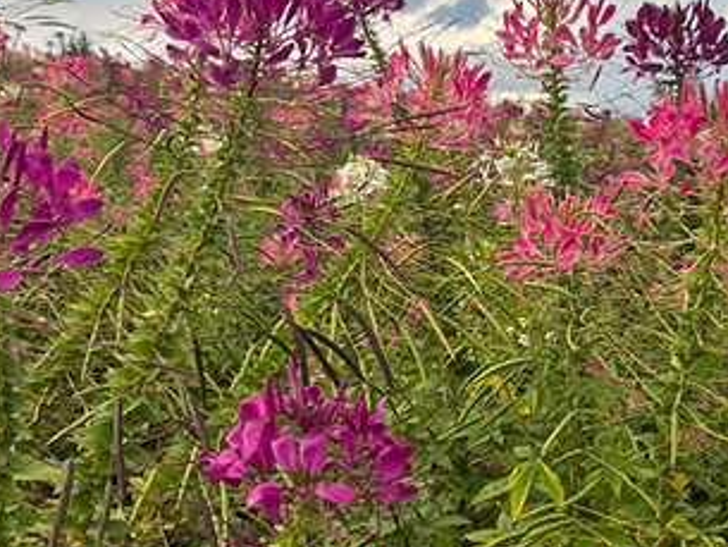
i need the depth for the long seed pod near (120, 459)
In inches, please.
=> 28.8
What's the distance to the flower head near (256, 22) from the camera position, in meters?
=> 0.845
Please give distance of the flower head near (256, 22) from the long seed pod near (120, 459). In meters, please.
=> 0.309
